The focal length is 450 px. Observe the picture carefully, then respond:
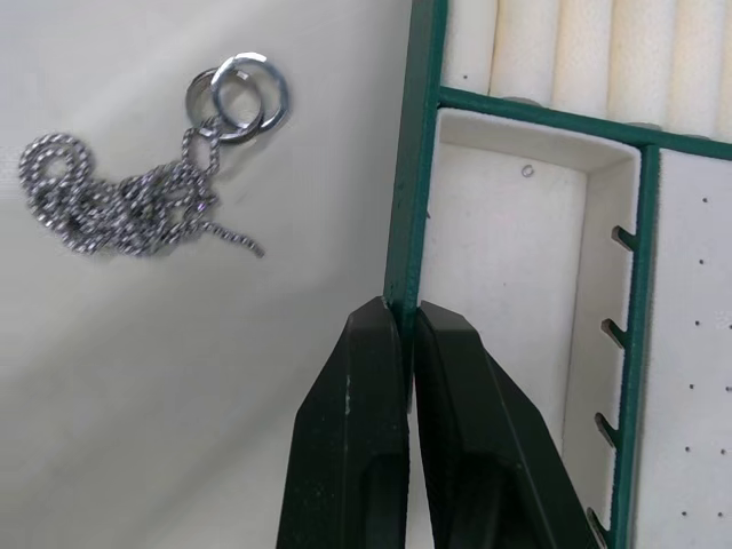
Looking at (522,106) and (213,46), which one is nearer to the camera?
(522,106)

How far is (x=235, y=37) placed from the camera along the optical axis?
128 millimetres

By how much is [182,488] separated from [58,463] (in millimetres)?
33

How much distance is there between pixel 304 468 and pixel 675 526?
0.099 metres

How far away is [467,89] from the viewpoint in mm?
102

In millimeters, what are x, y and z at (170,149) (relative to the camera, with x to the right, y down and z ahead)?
(-56, -35, 127)

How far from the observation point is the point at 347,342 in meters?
0.076

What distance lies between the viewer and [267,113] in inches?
5.09

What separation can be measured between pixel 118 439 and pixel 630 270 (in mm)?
142

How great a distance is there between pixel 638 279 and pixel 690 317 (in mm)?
16

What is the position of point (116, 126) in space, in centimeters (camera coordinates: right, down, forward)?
(-7.1, -4.1, 12.5)

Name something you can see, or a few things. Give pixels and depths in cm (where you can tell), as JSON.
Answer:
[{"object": "tray", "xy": [403, 217], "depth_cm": 9.9}, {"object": "loose chain", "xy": [148, 183]}]

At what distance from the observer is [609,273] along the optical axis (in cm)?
11.4

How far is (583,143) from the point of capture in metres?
0.109

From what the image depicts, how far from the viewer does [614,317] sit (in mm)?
111

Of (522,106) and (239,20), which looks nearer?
(522,106)

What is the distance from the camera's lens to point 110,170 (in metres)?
0.125
